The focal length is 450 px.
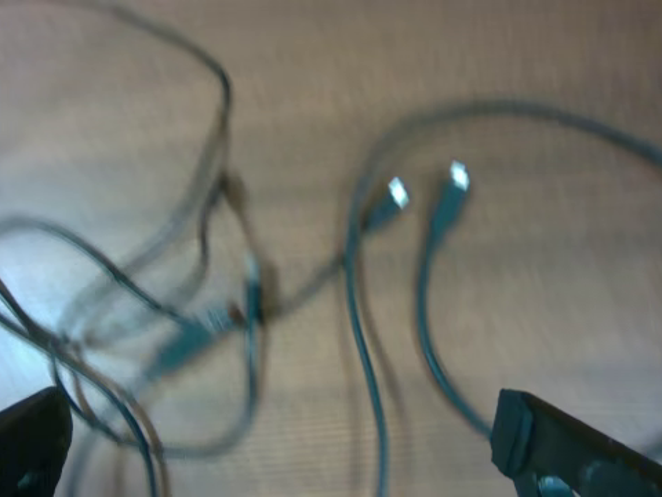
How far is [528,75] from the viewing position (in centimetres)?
25.8

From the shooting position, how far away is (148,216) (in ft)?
0.801

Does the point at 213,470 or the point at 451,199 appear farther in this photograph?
the point at 451,199

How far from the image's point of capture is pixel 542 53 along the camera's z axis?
0.859 ft

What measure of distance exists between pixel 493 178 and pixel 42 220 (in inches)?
10.00

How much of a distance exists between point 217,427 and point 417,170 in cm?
16.4

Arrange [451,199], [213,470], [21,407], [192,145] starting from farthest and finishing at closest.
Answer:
[192,145], [451,199], [213,470], [21,407]

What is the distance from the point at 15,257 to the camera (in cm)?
24.1

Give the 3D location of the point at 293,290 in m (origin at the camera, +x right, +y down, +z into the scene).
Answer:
(-0.020, 0.021, 0.226)

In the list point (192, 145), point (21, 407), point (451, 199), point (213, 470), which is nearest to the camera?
point (21, 407)

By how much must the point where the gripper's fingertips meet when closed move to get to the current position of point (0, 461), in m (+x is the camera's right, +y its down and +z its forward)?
(-0.044, 0.000, -0.027)

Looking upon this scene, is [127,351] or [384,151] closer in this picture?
[127,351]

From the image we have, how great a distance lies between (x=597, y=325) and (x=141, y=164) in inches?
9.87

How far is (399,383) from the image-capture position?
210 mm

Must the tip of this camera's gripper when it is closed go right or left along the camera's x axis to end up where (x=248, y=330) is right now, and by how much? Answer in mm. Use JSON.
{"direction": "left", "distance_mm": 32}

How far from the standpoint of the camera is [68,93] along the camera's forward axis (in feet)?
0.906

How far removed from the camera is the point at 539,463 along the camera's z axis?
0.085 metres

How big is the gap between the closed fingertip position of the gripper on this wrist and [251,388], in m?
0.125

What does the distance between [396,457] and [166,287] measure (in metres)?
0.139

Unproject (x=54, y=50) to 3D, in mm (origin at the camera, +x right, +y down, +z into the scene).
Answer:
(-190, -136, 289)

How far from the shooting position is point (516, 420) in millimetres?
94

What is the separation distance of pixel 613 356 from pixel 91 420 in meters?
0.246

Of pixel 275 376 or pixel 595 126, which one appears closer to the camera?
pixel 275 376

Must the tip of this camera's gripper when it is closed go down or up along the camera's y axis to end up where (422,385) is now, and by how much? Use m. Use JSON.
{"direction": "down", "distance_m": 0.028}

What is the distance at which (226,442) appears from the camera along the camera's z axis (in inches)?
8.05

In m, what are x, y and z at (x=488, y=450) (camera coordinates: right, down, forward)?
(0.068, 0.087, 0.199)

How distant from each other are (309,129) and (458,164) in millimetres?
84
